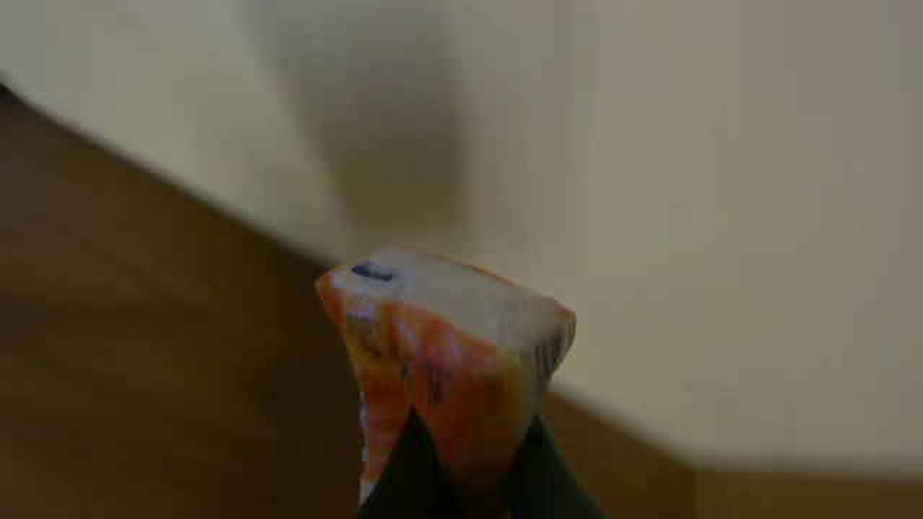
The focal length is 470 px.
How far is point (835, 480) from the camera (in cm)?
51.4
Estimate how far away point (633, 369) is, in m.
0.406
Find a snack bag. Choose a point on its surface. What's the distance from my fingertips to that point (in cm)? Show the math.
Where the fingertips would meet: pixel (456, 429), depth ~ 9.5 cm
Snack bag: pixel (456, 339), depth ~ 7.6 cm
Ahead = object depth - fingertip depth = 7.6 - 9.5 = -1.9 cm
Right of the fingertips ~ 0.0 cm
Down from the fingertips ~ -2.2 cm
Straight-line distance = sqrt(ahead**2 + right**2 + down**2) = sqrt((-1.9)**2 + 0.0**2 + (-2.2)**2) = 2.9 cm
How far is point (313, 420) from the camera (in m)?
0.313
